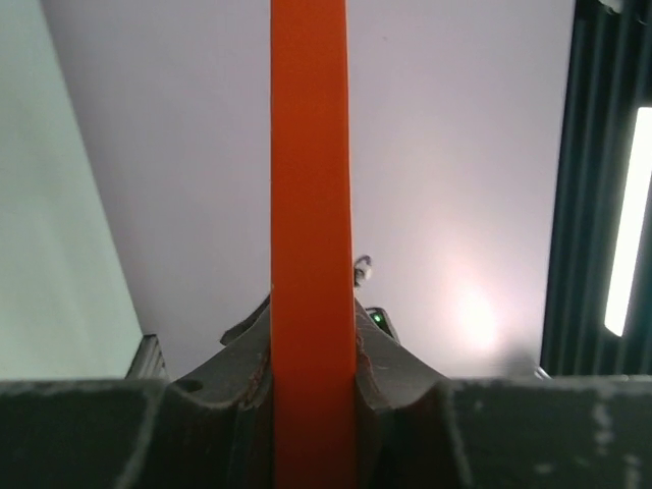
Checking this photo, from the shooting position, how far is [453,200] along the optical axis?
949 mm

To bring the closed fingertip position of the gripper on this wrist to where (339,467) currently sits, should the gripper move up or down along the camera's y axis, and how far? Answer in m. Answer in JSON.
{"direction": "down", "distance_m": 0.025}

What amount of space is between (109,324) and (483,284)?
2.640 feet

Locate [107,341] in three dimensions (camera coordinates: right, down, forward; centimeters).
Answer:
(-36.2, 16.1, 71.5)

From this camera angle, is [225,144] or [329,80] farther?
[225,144]

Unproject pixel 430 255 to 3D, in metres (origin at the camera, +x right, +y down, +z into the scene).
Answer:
(0.235, 0.024, 0.991)

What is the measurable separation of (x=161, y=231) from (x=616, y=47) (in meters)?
2.331

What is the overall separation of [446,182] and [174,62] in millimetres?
581

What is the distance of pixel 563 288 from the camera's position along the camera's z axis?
261.3 cm

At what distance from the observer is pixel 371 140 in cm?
87.3

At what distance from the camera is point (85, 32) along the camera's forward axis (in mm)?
727

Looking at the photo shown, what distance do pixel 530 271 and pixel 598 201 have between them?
1.674 m

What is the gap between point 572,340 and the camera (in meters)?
2.667

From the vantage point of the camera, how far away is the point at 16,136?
21.46 inches

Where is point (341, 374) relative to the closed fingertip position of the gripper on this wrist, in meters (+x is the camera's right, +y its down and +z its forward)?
(0.007, 0.008, -0.062)

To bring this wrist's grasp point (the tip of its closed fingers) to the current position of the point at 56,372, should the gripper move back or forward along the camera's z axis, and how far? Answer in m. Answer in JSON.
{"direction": "forward", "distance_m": 0.402}

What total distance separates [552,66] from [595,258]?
1.938 m

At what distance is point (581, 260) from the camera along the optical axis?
254.1cm

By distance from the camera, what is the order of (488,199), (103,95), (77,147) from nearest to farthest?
(77,147) < (103,95) < (488,199)

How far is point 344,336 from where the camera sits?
89mm

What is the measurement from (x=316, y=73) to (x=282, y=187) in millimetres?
26

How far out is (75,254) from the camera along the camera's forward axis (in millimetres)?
655

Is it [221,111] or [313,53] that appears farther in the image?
[221,111]

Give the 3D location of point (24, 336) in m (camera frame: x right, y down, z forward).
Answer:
(-0.348, 0.107, 0.496)

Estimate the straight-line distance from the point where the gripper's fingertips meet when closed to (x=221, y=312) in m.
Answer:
0.856

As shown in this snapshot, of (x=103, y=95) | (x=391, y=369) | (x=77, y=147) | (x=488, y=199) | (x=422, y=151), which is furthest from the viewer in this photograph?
(x=488, y=199)
